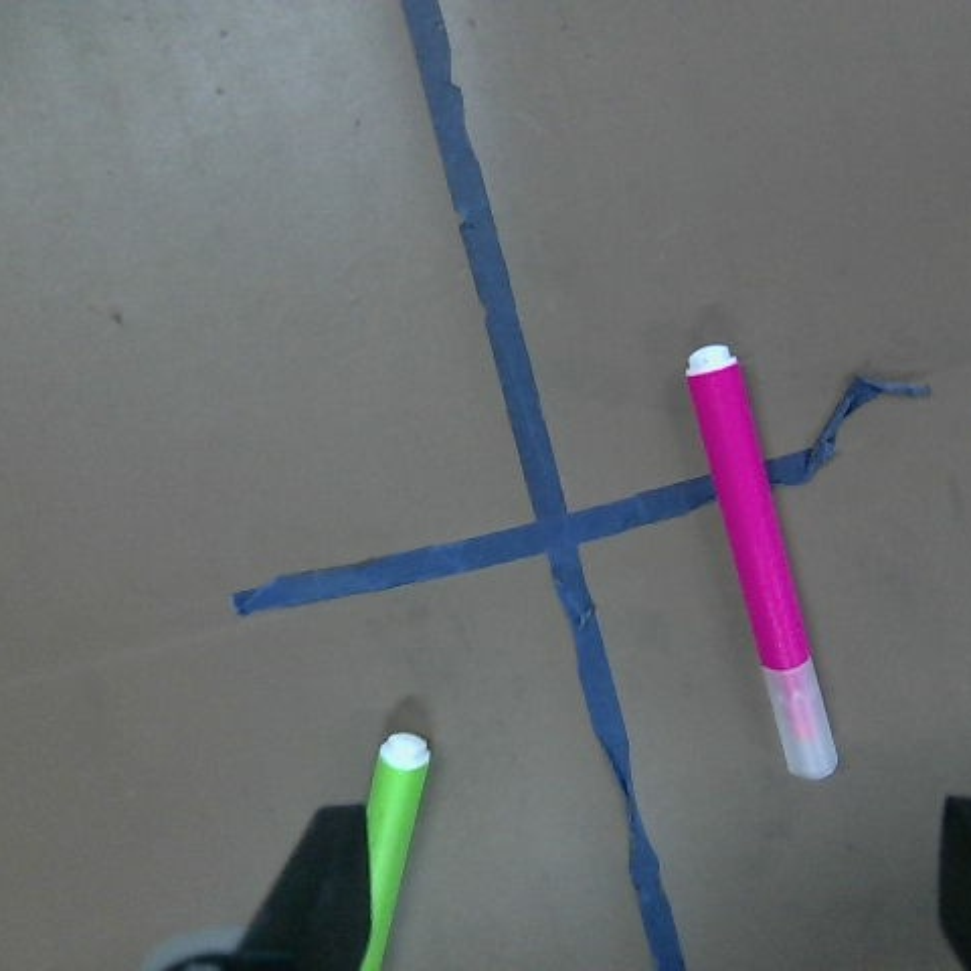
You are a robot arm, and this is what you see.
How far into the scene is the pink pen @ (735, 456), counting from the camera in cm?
27.4 cm.
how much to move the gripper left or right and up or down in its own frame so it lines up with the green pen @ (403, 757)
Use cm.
6.6 cm to the left, 3.5 cm down.
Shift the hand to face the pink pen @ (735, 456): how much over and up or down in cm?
3.3 cm to the right, 5.7 cm up.
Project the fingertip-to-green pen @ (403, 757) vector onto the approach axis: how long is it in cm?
12.3 cm.
